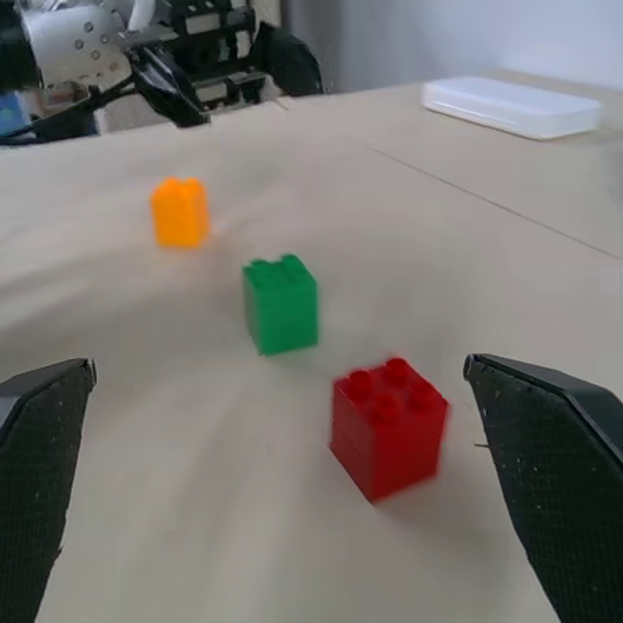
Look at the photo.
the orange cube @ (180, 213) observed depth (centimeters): 37.6
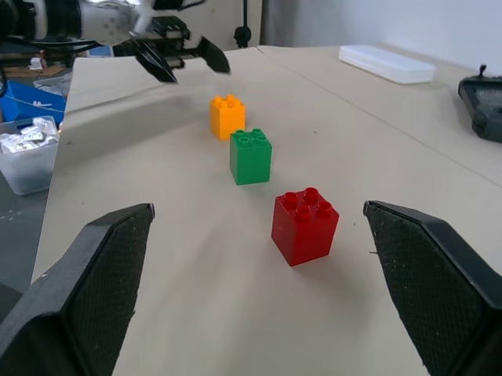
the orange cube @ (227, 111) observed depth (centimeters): 33.2
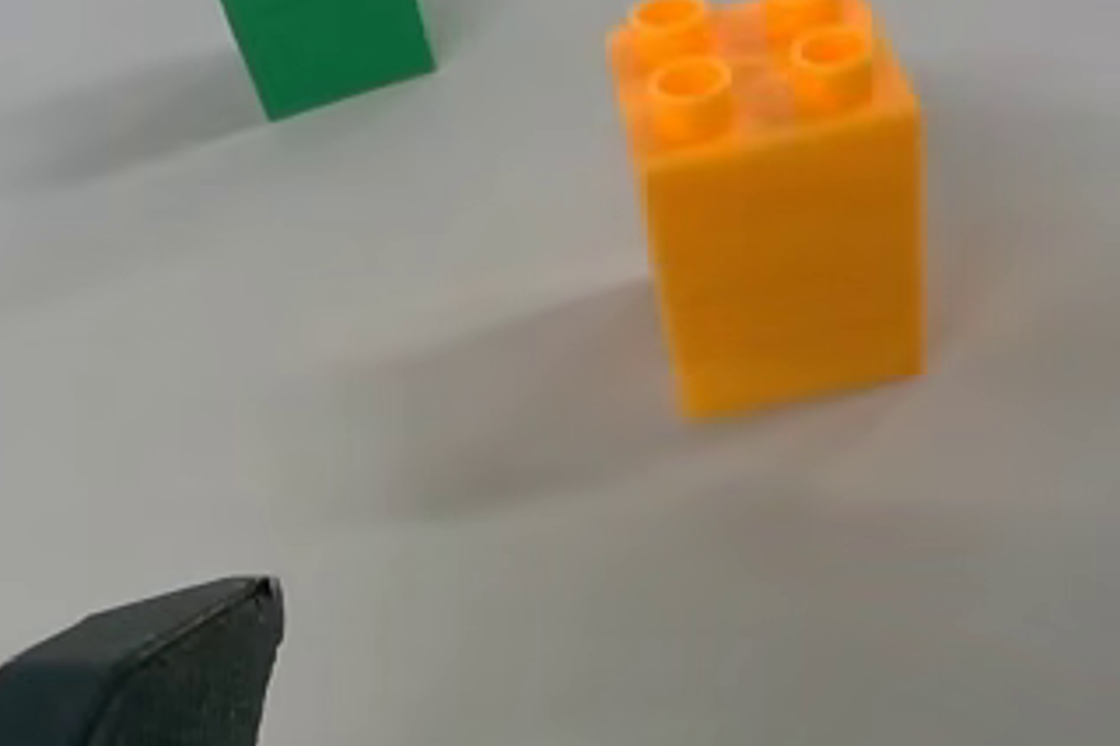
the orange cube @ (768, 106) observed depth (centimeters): 15.3
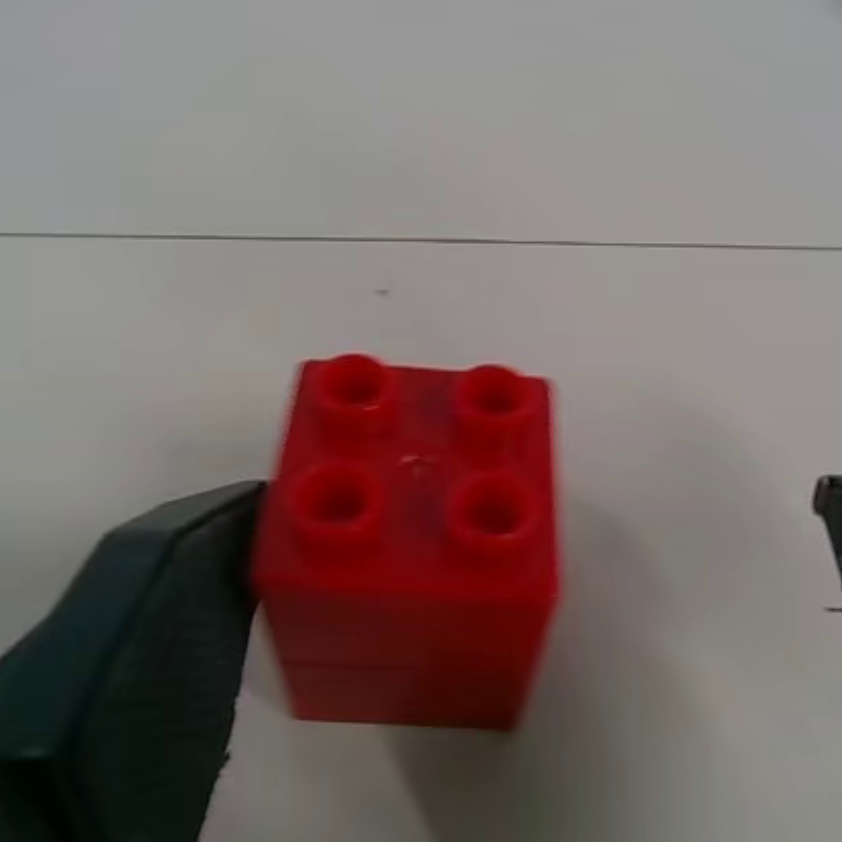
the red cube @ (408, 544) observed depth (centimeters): 8.4
